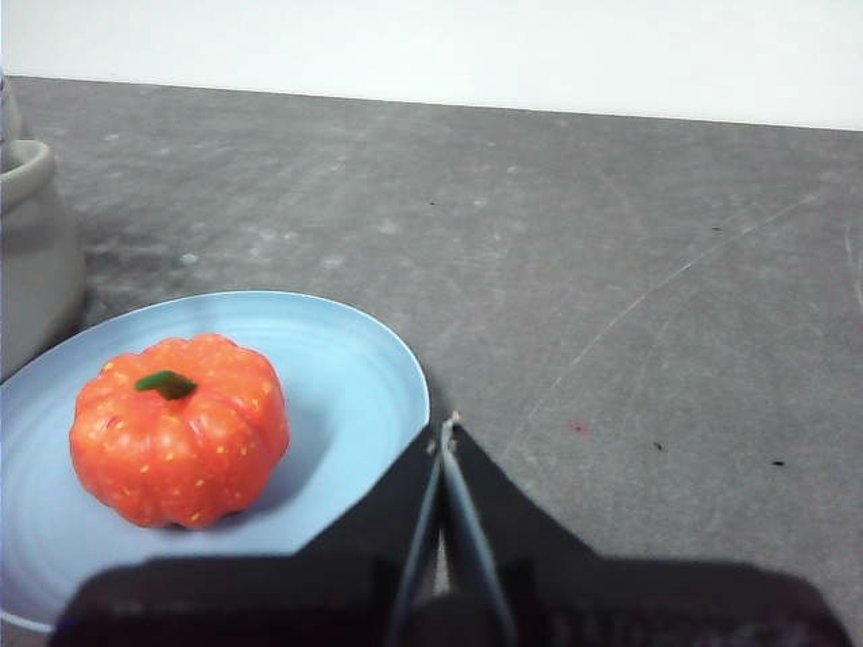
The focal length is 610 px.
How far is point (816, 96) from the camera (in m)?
0.645
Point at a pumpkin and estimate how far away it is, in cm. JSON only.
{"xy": [181, 434], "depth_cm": 21.8}
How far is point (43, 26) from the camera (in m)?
0.814
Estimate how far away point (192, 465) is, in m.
0.217
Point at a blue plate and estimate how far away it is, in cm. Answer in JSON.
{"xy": [352, 380], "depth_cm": 31.6}
